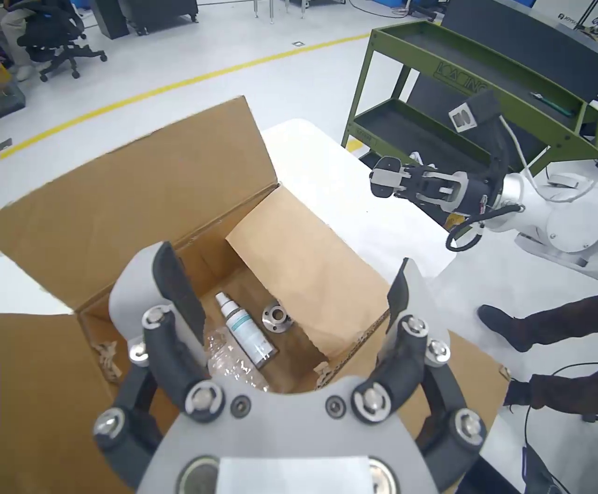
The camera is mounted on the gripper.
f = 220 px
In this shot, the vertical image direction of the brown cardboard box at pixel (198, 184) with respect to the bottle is up.
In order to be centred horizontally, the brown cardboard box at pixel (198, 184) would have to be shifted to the right.
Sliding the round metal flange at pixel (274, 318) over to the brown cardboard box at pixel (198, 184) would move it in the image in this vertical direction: up.
